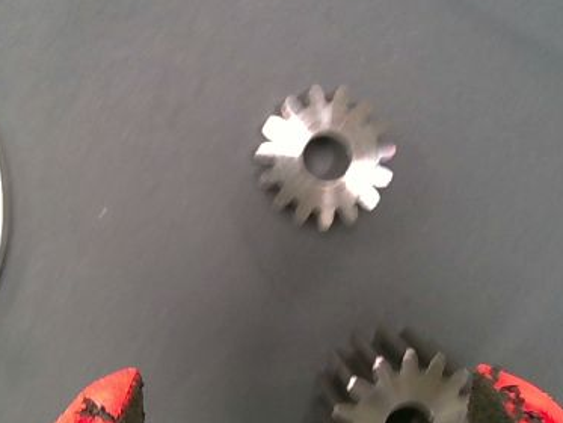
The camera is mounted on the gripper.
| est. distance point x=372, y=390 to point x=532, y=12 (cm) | 14 |
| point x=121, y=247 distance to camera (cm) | 20 |
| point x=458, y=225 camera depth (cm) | 21 |
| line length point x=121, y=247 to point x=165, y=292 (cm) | 2 |
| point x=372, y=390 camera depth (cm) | 19 |
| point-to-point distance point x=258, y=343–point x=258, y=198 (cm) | 5 |
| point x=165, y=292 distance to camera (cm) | 20 |
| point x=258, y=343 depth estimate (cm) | 21 |
